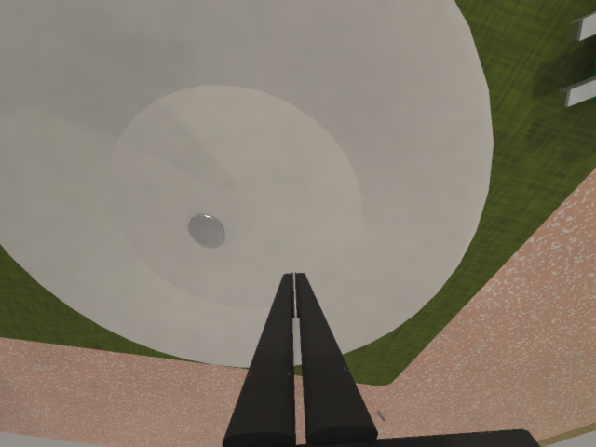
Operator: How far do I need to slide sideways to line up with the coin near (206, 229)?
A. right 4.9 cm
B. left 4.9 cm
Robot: B.
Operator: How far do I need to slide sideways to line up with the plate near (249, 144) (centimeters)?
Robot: left 2.0 cm
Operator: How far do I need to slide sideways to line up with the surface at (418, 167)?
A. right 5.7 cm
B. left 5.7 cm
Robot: A.
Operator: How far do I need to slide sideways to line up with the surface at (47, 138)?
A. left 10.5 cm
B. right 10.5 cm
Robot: A.
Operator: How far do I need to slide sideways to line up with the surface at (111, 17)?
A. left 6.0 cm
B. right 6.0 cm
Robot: A.
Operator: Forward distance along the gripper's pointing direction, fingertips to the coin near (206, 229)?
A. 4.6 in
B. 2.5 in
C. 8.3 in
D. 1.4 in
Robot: D.
